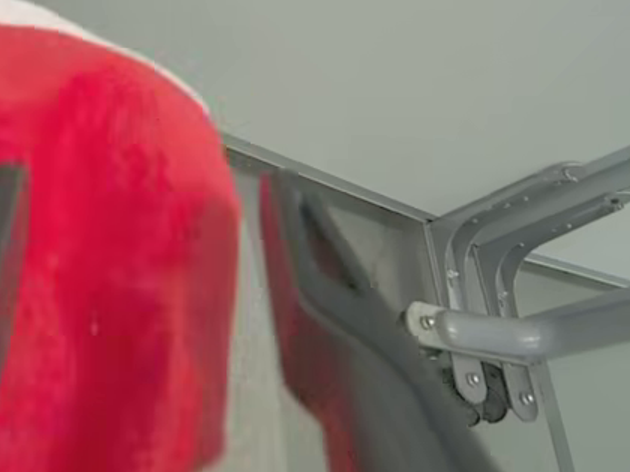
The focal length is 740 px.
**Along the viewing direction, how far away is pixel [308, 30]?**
approx. 60.9 cm

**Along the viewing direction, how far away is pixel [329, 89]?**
approx. 68.6 cm

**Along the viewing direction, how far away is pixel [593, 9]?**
approx. 63.9 cm

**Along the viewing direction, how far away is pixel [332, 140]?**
approx. 76.6 cm

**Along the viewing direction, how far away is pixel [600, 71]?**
approx. 72.1 cm

